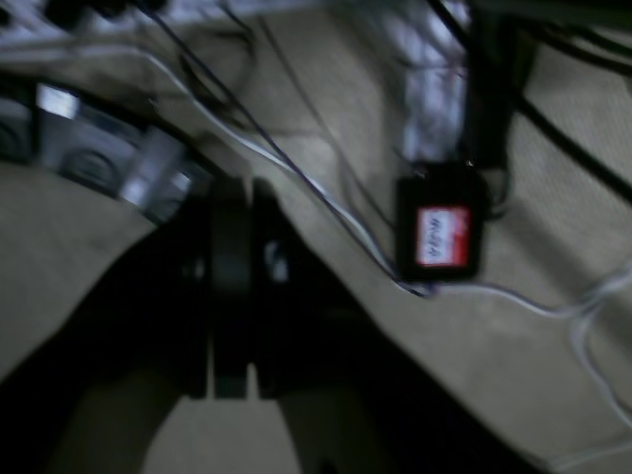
**Checking: how far is the point at 153,161 from my camera right now?**
~597 mm

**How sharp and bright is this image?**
Dim and rather blurry.

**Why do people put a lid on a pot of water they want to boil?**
The lid keeps heat in, so the water boils sooner.

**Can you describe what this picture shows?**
A dim, blurry view of a greyish surface with pale and dark cables running across it, a small black object with a red and white label, some metallic-looking parts, and a large dark shape in the foreground that is probably the gripper.

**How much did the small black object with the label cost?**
I can't tell its price from the photo.

